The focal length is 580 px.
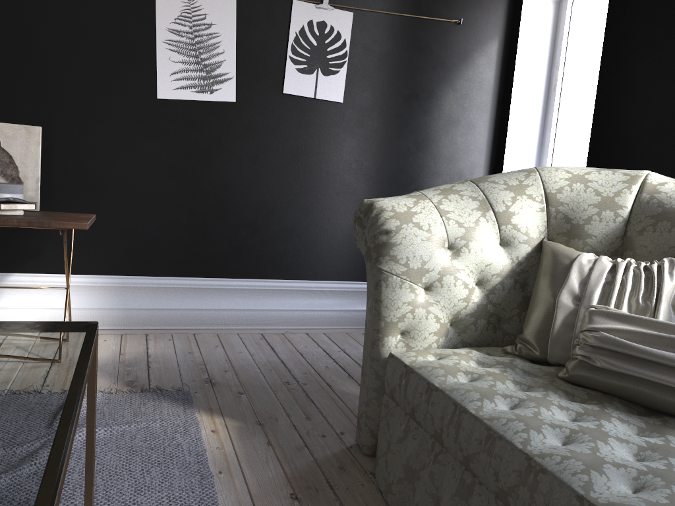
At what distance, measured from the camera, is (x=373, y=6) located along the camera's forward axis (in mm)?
3807

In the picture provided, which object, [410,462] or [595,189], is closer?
[410,462]

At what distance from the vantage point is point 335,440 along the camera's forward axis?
227 cm

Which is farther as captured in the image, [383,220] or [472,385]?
[383,220]

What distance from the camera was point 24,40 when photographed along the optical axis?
3210mm

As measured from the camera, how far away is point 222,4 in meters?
3.51

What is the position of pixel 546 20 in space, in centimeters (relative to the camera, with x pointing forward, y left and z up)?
(413, -148, 173)

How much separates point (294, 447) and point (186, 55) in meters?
2.45

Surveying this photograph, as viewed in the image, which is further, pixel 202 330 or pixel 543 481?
pixel 202 330

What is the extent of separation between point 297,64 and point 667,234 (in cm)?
246

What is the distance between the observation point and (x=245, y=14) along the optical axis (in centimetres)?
356

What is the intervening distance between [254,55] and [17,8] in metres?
1.31

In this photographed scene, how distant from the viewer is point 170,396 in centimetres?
256

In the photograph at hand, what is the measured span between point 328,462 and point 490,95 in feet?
10.0

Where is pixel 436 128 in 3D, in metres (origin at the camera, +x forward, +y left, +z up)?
(4.09, -0.69, 0.95)

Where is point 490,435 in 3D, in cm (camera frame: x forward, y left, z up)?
(144, -38, -42)

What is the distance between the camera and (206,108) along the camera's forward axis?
3572 mm

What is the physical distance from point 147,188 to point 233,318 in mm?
971

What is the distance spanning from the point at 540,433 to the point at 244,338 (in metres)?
2.44

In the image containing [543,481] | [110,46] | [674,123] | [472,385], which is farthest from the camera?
[110,46]

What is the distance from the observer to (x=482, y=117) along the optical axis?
4.19 metres

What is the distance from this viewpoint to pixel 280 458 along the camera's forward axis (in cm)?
209

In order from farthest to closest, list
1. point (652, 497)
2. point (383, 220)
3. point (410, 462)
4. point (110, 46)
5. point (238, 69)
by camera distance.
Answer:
point (238, 69) → point (110, 46) → point (383, 220) → point (410, 462) → point (652, 497)
